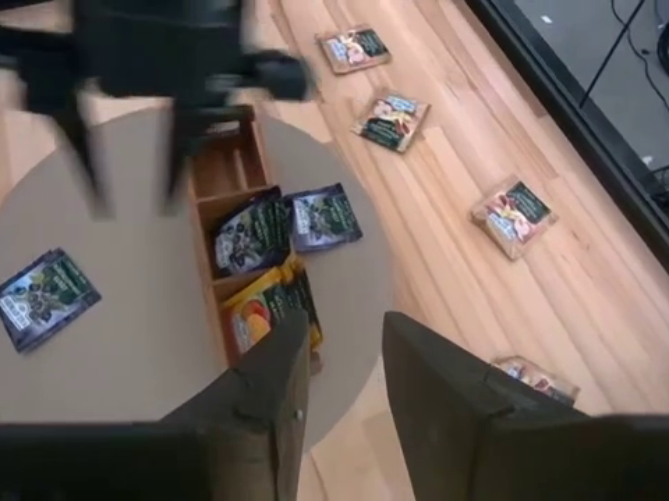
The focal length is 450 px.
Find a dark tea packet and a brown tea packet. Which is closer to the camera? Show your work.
Dark tea packet: pixel (49, 292), depth ≈ 39.2 cm
Brown tea packet: pixel (510, 215), depth ≈ 45.2 cm
Compare the depths: 39.2 < 45.2
Answer: dark tea packet
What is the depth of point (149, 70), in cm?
17.8
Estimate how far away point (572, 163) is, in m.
0.490
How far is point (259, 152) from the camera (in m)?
0.412
